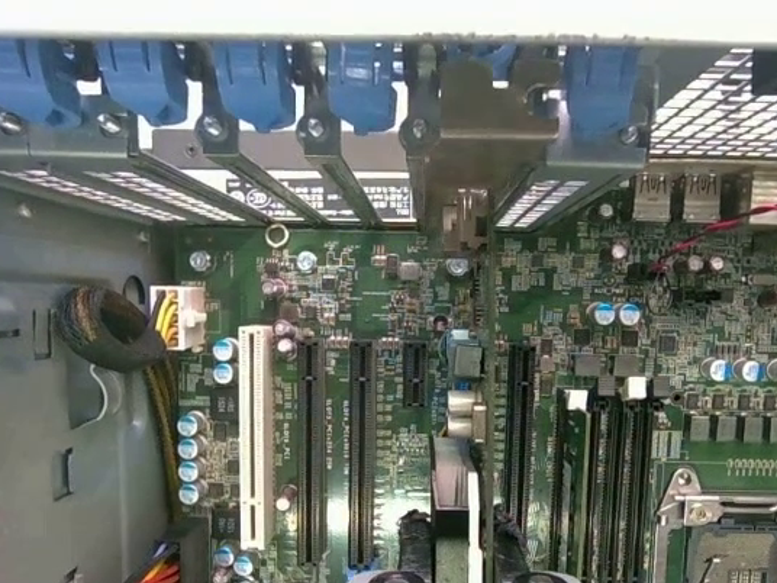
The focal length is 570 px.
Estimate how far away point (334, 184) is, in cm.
14.2
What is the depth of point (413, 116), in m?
0.11
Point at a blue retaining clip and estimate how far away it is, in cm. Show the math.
Position in the image: (251, 74)
Opposite edges: (221, 91), (289, 77)
Span in pixels = sqrt((289 - 221)^2 + (91 - 77)^2) = 69 px
Actual span: about 1.2 cm
Depth = focal length * actual span / span in pixels = 570 * 1.2 / 69 = 9.9 cm
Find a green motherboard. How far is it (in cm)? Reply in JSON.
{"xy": [395, 290], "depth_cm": 22.1}
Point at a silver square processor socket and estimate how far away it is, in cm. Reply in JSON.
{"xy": [751, 560], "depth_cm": 22.8}
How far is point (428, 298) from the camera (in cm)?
22.2
